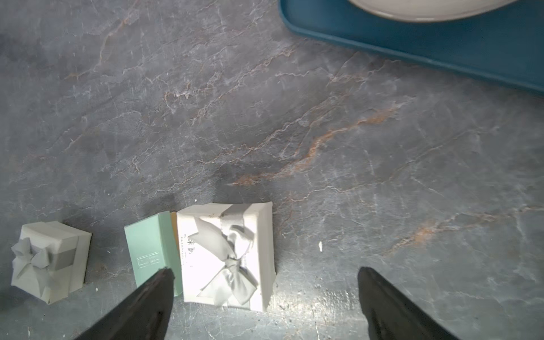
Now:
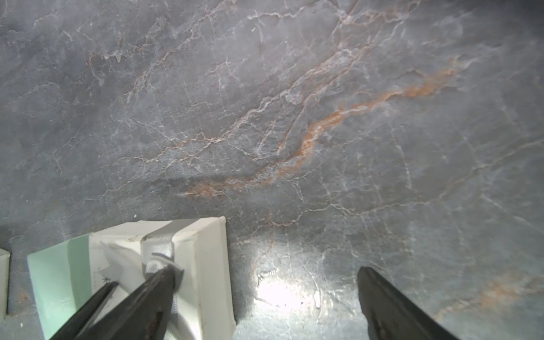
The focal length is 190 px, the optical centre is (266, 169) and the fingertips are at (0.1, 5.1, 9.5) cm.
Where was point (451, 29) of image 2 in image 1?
[390, 86]
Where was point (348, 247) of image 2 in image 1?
[338, 212]
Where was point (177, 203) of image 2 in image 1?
[227, 190]
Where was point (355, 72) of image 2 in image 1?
[339, 109]
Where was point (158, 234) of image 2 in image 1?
[231, 212]
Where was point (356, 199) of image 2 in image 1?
[342, 182]
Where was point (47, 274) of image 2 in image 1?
[141, 241]
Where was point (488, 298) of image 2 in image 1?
[418, 236]
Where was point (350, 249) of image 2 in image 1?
[340, 213]
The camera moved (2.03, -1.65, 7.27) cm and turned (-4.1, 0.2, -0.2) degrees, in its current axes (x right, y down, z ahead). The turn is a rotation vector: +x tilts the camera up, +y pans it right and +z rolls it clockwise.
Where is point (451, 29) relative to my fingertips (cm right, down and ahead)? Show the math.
Match in image 1: (390, 86)
Lens distortion: small
With the camera's turn undone = (390, 86) rotated by (4.1, -0.2, 0.2) degrees = (394, 70)
Disparity in x = 394 − 451 = -57 px
Pixels from centre = 394 − 266 = 128 px
Depth = (focal length × move right − pixels from centre × move ahead) ÷ disparity = (190 × 2.03 − 128 × 7.27) ÷ (-57) = (385.7 − 930.56) ÷ (-57) = -544.86 ÷ (-57) = 9.6 cm
Right of the camera ≈ 9.3 cm
Down from the camera ≈ -6.6 cm
From the fingertips = (right, down, depth) − fingertips = (9.3, -6.6, 9.6) − (0.1, 5.1, 9.5) = (9.2, -11.7, 0.1) cm
Would closing now pinch that exact spot? no
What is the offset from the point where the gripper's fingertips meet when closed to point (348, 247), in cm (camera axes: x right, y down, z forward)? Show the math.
Match in image 1: (338, 212)
Lens distortion: small
With the camera's turn undone = (338, 212) rotated by (4.1, -0.2, 0.2) degrees = (336, 198)
Disparity in y = 198 − 247 = -49 px
Pixels from centre = 198 − 169 = 29 px
Depth = (focal length × move down − pixels from centre × move ahead) ÷ disparity = (190 × (-1.65) − 29 × 7.27) ÷ (-49) = (-313.5 − 210.83) ÷ (-49) = -524.33 ÷ (-49) = 10.7 cm
Right of the camera ≈ 4.6 cm
Down from the camera ≈ 4.1 cm
From the fingertips = (right, down, depth) − fingertips = (4.6, 4.1, 10.7) − (0.1, 5.1, 9.5) = (4.5, -1.0, 1.2) cm
Would closing now pinch that exact spot? no
